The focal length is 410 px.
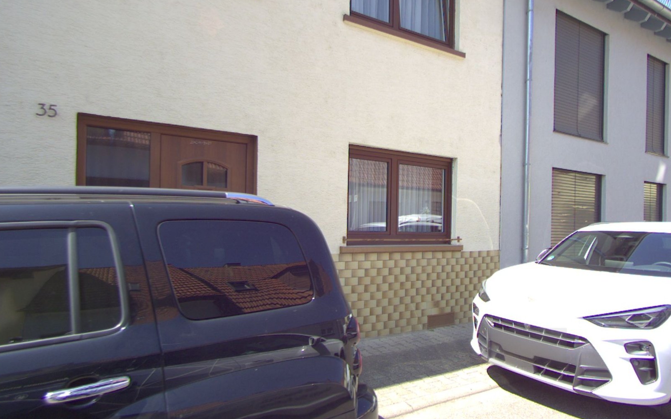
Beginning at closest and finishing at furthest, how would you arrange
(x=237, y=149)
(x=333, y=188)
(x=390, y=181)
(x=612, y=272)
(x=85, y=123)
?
(x=612, y=272) < (x=85, y=123) < (x=237, y=149) < (x=333, y=188) < (x=390, y=181)

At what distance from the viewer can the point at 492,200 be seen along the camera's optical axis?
6808 millimetres

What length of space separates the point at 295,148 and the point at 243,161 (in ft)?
2.10

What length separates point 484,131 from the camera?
6.70m

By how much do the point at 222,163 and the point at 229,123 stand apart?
0.45 metres

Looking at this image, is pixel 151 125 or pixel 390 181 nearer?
pixel 151 125

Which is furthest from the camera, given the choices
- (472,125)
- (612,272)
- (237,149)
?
(472,125)

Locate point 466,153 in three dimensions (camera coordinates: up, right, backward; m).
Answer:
(0.85, 2.07, -6.48)

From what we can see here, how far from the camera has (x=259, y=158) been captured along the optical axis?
4723mm

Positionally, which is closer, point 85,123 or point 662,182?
point 85,123

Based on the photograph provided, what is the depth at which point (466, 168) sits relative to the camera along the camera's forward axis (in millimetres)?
6432

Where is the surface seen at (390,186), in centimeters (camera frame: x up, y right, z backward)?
(31, 78, -579)

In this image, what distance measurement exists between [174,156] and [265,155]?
97 centimetres

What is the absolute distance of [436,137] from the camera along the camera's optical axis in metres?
6.15

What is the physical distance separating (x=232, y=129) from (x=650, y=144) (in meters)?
10.3

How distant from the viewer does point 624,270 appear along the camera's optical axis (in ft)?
12.3

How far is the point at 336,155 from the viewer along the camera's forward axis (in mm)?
5266

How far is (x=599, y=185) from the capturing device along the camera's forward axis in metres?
8.70

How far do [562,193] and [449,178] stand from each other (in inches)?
125

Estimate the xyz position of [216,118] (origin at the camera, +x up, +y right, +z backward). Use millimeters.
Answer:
(947, -1303, -4509)

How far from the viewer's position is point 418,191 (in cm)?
673

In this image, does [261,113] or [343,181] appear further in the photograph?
[343,181]

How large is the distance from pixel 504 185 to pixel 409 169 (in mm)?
1779
